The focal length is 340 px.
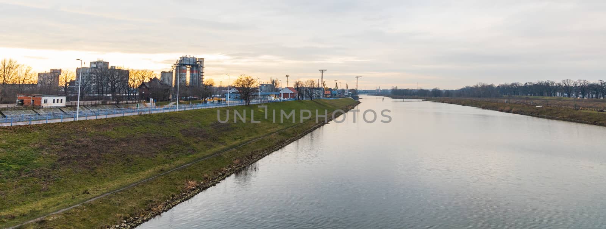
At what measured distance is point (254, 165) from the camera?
112 feet

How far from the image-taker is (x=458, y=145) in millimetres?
46531

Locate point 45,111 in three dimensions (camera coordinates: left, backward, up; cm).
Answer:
(3557, -4741, 42)

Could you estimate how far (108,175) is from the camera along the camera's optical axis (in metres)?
24.5

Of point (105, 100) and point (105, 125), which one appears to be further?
point (105, 100)

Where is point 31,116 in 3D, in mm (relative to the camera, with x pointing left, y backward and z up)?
(24152, -30531, -202)

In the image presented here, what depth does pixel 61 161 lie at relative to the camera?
943 inches

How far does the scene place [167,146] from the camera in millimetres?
34438

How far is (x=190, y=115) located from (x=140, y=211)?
96.7 feet

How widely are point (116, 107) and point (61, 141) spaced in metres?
45.3

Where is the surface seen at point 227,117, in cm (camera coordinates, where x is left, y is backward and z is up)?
(1229, -5588, -43)

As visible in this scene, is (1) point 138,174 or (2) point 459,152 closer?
(1) point 138,174

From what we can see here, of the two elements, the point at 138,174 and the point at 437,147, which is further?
the point at 437,147

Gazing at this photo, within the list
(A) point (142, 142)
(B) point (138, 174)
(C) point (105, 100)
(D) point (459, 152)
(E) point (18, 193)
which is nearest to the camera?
(E) point (18, 193)

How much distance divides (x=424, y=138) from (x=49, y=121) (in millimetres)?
47159

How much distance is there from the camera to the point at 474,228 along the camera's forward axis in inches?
770

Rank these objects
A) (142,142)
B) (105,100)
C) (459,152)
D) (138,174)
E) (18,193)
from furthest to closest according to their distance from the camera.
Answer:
1. (105,100)
2. (459,152)
3. (142,142)
4. (138,174)
5. (18,193)

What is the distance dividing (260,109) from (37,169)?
5087 centimetres

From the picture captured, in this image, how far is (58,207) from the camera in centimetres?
1827

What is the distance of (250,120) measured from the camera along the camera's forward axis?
196 ft

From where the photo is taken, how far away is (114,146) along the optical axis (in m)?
29.6

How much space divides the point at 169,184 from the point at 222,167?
23.5 feet

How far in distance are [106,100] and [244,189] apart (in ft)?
196
